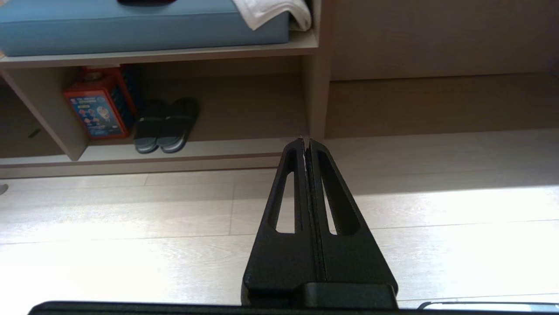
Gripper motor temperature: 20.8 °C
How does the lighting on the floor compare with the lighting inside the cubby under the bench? The floor is brightly lit, while the cubby is in shadow.
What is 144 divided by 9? 16
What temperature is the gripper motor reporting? The gripper motor is reporting 20.8 °C.
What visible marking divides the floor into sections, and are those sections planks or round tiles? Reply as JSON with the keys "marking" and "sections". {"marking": "thin seam lines", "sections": "planks"}
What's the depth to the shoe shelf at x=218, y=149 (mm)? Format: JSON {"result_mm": 961}
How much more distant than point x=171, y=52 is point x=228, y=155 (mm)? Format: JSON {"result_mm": 247}
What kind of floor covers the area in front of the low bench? Pale wood-look planks
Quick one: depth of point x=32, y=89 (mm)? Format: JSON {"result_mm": 775}
